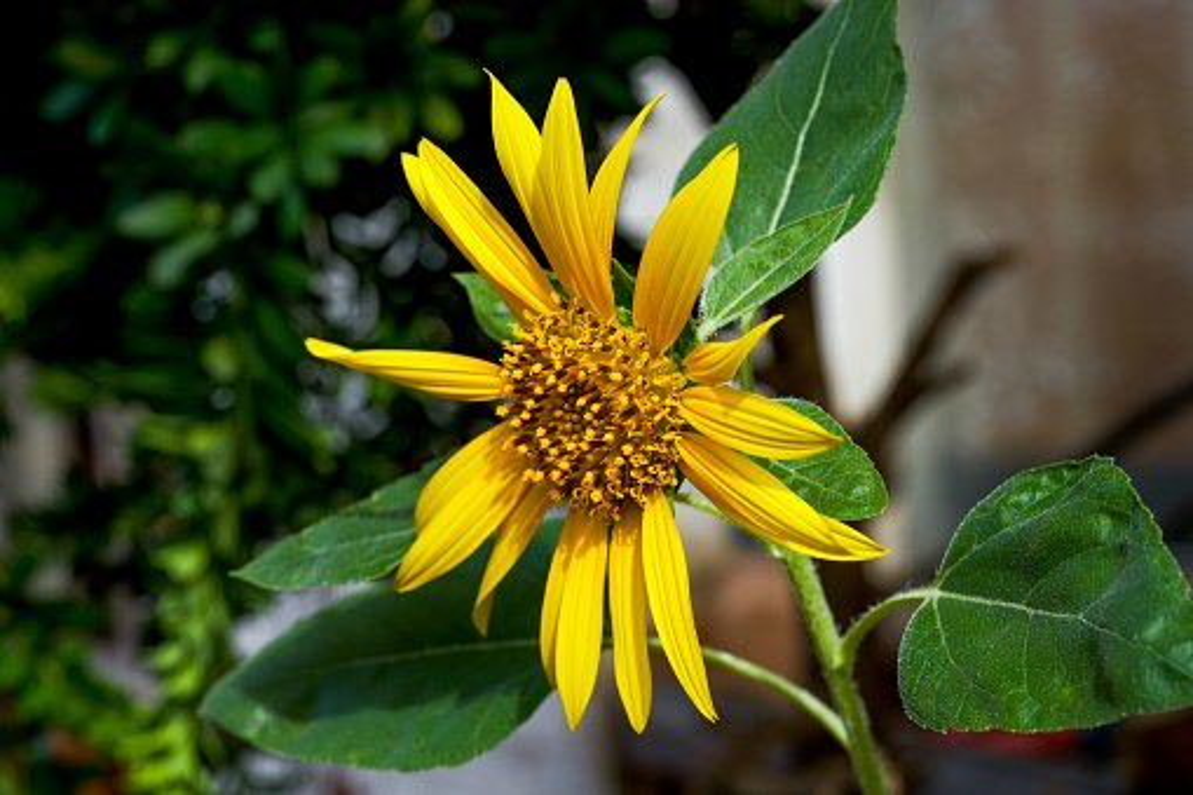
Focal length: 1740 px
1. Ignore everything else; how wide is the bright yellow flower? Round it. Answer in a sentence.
A gripper closing on the bright yellow flower needs an opening of about 0.10 m.
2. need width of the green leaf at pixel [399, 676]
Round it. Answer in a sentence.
The real width of the green leaf at pixel [399, 676] is roughly 0.03 m.
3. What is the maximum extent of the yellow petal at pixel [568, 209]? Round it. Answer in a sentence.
A ruler laid along the yellow petal at pixel [568, 209] would read about 0.03 m.
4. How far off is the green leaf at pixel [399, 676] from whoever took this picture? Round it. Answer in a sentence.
The green leaf at pixel [399, 676] sits 0.31 m from the camera.
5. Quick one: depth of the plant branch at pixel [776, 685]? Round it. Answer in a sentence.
From the viewpoint of this photo, the plant branch at pixel [776, 685] is 0.29 m away.
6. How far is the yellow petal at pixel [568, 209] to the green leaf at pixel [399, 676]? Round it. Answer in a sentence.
The straight-line distance between the yellow petal at pixel [568, 209] and the green leaf at pixel [399, 676] is 0.10 m.
